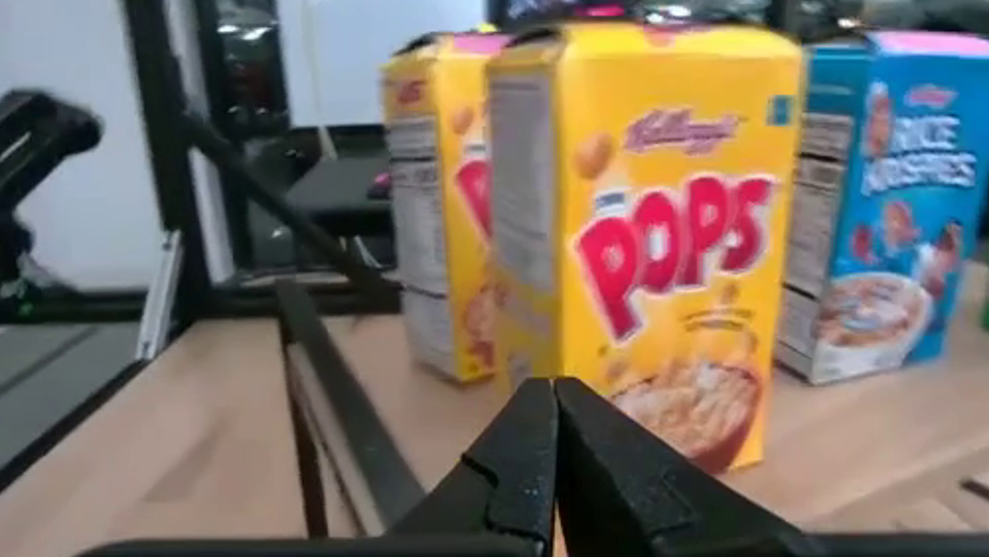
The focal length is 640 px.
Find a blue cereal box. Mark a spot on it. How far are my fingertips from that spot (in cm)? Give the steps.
Where the fingertips would meet: pixel (559, 402), depth ≈ 10.9 cm
Blue cereal box: pixel (909, 95), depth ≈ 21.7 cm
Forward = object depth − fingertip depth = 21.7 − 10.9 = 10.8 cm
Right of the fingertips ≈ 13.0 cm
Down from the fingertips ≈ -8.6 cm
Straight-line distance = √(forward² + right² + down²) = √(10.8² + 13.0² + (-8.6)²) = 19.0 cm
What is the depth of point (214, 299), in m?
0.769
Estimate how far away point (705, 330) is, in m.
0.176
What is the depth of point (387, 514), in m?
0.133
